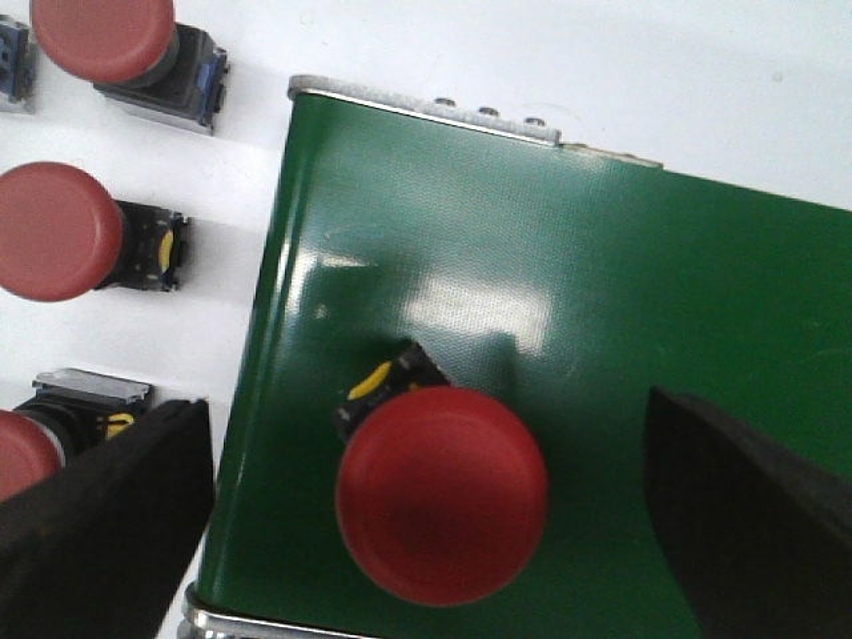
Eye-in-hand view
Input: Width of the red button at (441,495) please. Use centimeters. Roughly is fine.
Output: 4 cm
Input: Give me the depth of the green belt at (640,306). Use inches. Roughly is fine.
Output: 8 in
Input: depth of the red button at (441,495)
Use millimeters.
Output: 118 mm
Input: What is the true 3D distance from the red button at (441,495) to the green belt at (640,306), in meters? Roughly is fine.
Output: 0.10 m
